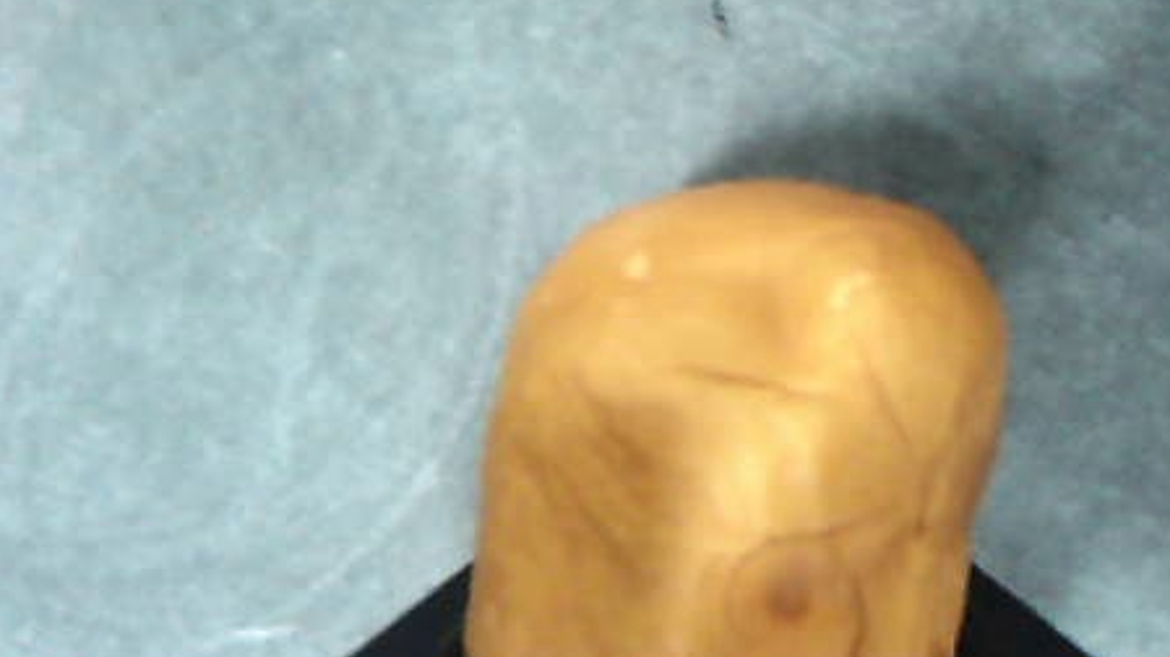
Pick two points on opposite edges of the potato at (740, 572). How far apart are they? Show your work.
Real size: about 4.1 cm
Edge pixels: (479, 544), (966, 598)
Size in pixels = sqrt((966 - 479)^2 + (598 - 544)^2) = 490 px
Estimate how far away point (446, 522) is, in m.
0.149
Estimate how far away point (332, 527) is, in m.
0.152
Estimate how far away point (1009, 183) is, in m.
0.131
